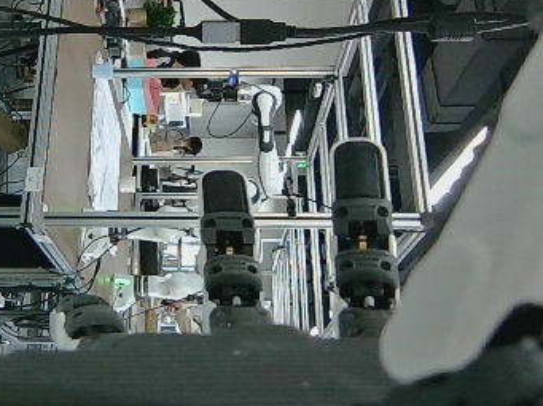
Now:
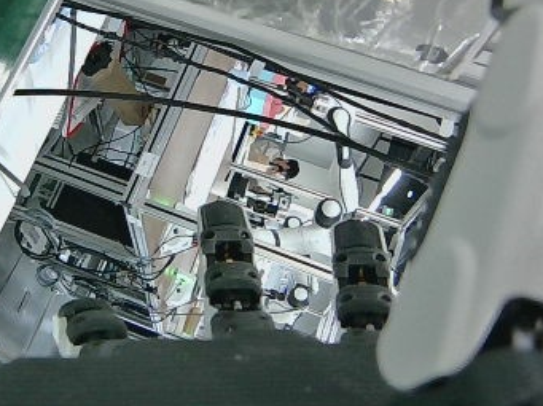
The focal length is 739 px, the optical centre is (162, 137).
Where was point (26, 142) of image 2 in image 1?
out of view
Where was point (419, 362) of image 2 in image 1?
on the gripper
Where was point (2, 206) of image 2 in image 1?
out of view
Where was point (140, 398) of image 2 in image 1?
on the gripper
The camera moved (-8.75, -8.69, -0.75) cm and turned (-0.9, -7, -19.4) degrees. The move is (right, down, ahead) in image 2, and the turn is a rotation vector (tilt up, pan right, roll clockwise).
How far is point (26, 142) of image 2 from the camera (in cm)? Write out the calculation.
Same point in image 1: out of view, so can't triangulate
Depth by eye ≈ 116.9 cm
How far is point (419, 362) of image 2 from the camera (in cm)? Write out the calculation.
Same point in image 1: it moves with the camera, so can't triangulate
Depth by eye ≈ 9.9 cm
